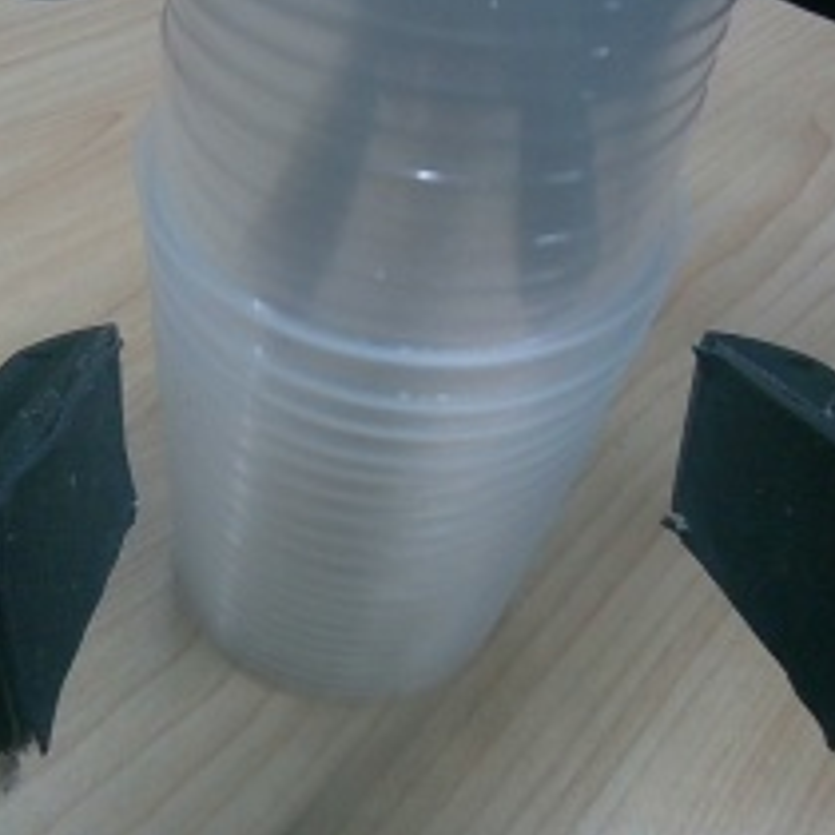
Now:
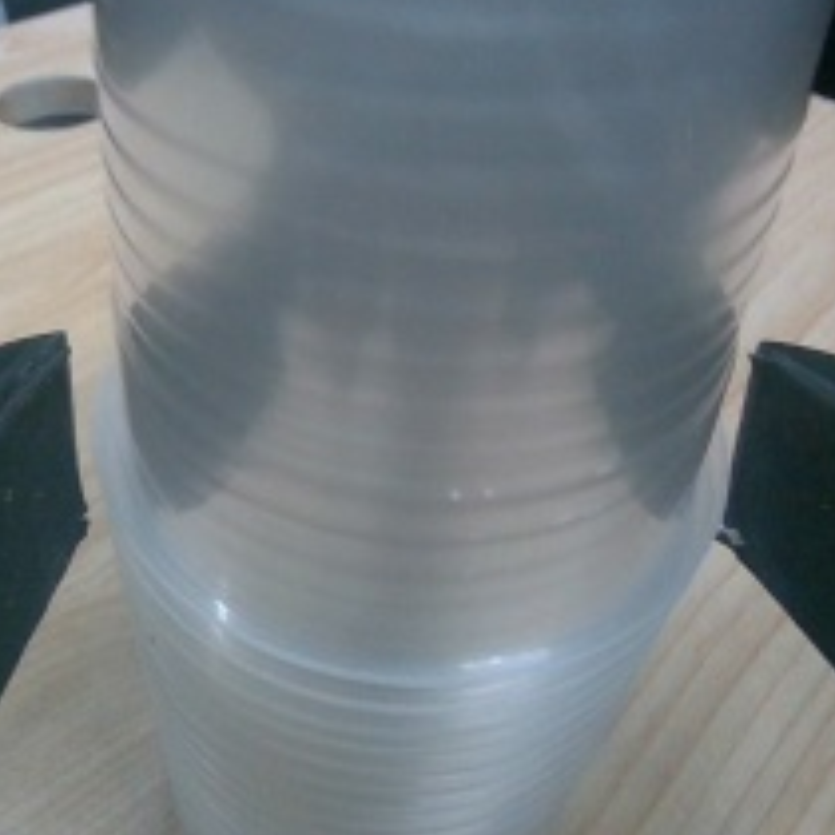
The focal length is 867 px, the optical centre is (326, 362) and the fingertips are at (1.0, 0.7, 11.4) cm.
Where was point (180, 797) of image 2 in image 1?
[188, 585]
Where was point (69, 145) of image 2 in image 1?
[67, 14]
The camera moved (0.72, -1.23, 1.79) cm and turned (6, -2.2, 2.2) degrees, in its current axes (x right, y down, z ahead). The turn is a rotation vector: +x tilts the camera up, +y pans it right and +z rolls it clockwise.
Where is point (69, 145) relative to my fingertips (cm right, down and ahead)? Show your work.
In image 1: (67, 14)
Lens distortion: small
With the camera's turn undone = (67, 14) rotated by (-6, 2.2, -2.2) degrees = (100, 128)
Parallax in x = 100 - 69 = 31 px
Pixels from centre = 100 - 326 = -226 px
Depth = (focal length · move right - pixels from centre · move ahead) / parallax = (867 · 0.72 - (-226) · 1.79) / 31 = (624.24 - (-404.54)) / 31 = 1028.78 / 31 = 33.2 cm
Right of the camera = (x - centre x) · depth / focal length = (69 - 326) · 33.2 / 867 = -9.8 cm
Down from the camera = (y - centre y) · depth / focal length = (145 - 362) · 33.2 / 867 = -8.3 cm
Offset = (right, down, depth) - fingertips = (-9.8, -8.3, 33.2) - (1.0, 0.7, 11.4) = (-10.8, -9.0, 21.8) cm
Would the fingertips close on that exact spot? no
